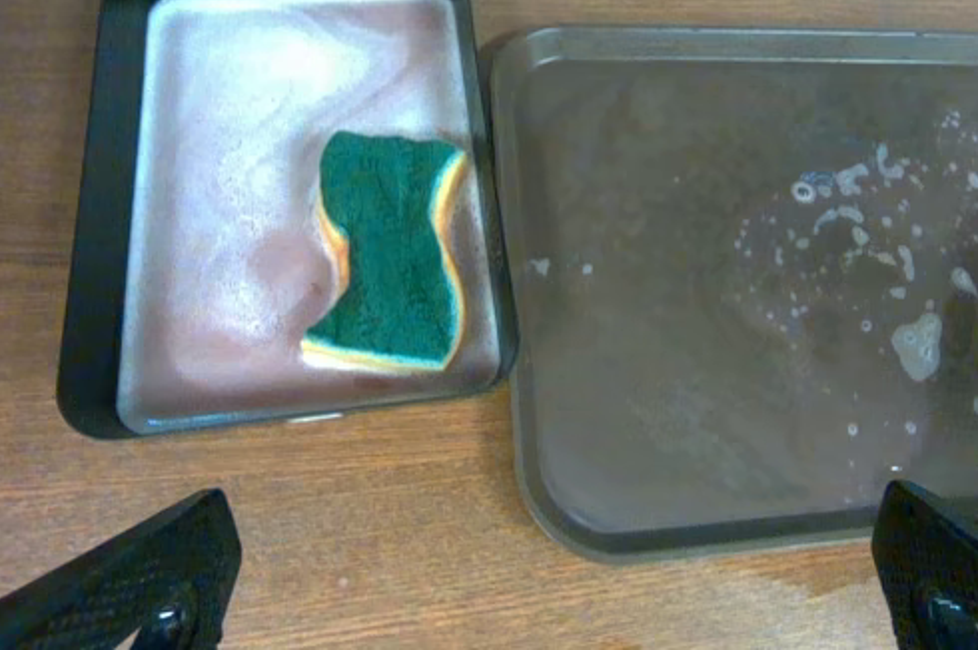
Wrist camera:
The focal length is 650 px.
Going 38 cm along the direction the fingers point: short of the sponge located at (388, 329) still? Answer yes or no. No
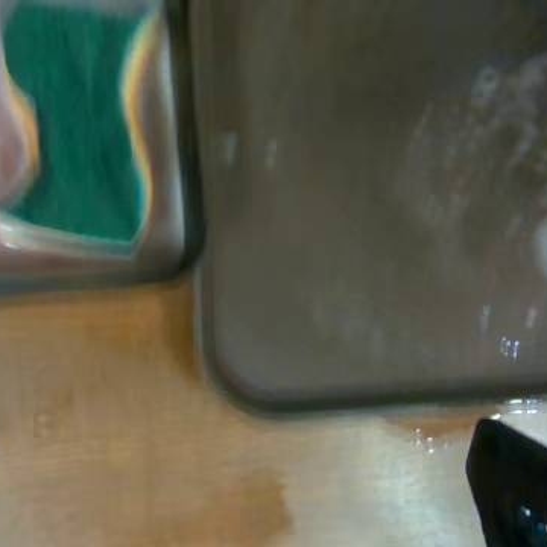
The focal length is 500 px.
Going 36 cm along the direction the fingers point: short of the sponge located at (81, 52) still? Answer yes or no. No
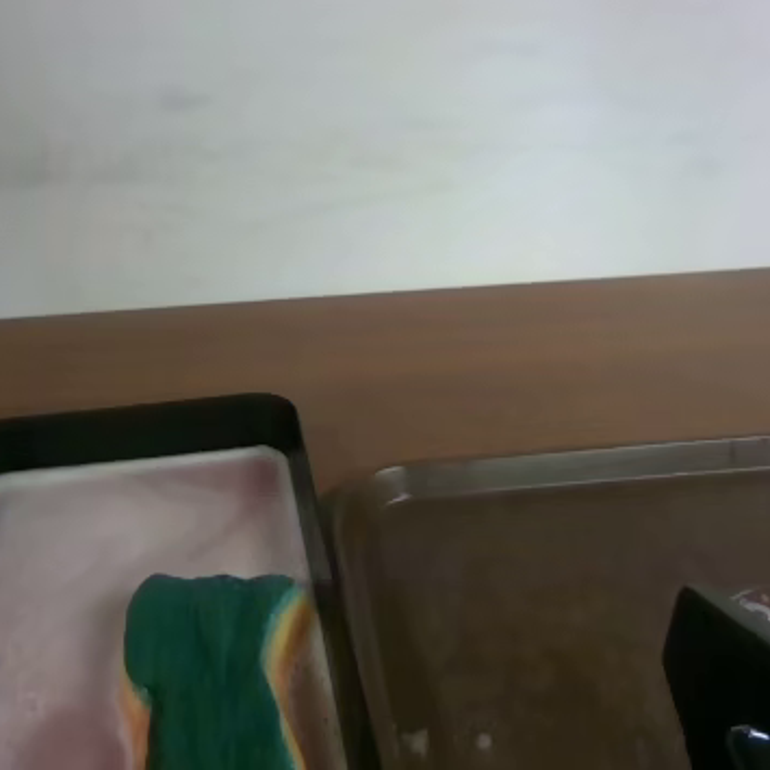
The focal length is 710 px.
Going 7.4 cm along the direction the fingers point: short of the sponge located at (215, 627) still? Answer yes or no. Yes
